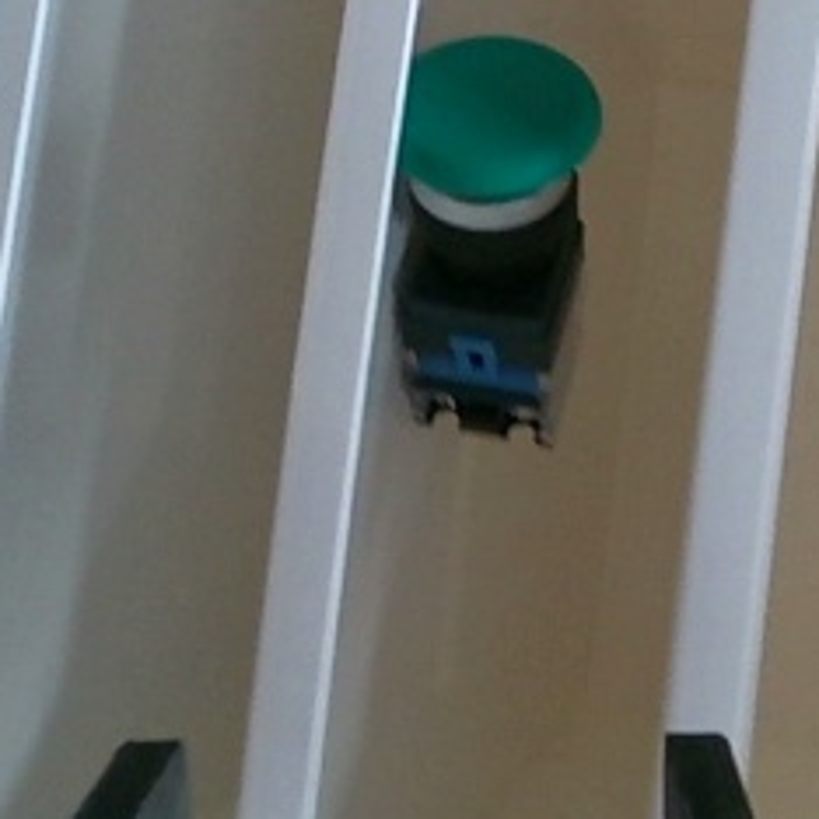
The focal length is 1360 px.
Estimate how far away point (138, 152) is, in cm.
27.5
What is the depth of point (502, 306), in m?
0.249
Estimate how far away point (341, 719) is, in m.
0.233
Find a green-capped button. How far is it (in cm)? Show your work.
Pixel: (498, 117)
Endpoints: (407, 119), (600, 119)
Apparent size = 600 - 407 = 193 px
Actual size ≈ 3.3 cm
Depth = focal length · actual size / apparent size = 1360 · 3.3 / 193 = 23.3 cm
